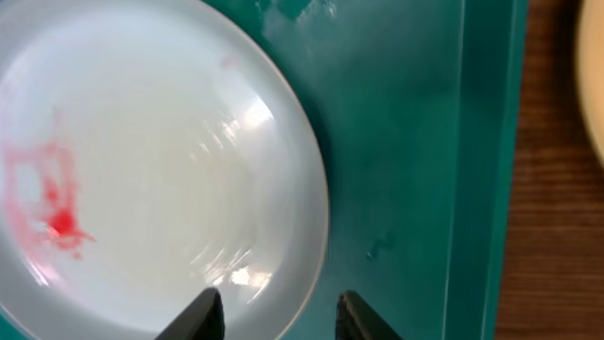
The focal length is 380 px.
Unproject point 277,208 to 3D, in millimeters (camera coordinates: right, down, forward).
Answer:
(-11, 18, 173)

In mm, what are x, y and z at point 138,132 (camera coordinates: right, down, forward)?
(-77, -18, 173)

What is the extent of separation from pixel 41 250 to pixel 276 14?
0.565 feet

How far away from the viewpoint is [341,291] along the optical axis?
183mm

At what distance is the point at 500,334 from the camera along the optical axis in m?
0.180

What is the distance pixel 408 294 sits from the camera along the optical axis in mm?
179

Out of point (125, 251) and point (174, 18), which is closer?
point (174, 18)

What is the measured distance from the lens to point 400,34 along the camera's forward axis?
15.3 centimetres

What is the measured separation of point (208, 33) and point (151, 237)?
0.332 ft

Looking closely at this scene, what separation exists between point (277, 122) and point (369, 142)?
40 mm

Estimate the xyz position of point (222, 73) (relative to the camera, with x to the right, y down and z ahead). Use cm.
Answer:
(-3.4, -4.1, 16.2)

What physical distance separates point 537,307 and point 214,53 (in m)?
0.180

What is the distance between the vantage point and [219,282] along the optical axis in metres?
0.186

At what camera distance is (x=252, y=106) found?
16.4 cm

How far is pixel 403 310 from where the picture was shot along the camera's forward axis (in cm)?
18.1

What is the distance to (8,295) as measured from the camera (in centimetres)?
19.1

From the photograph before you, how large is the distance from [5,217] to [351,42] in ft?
0.649

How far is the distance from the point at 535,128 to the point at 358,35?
0.079m

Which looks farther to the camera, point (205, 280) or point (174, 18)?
point (205, 280)

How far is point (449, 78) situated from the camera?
15.5 centimetres
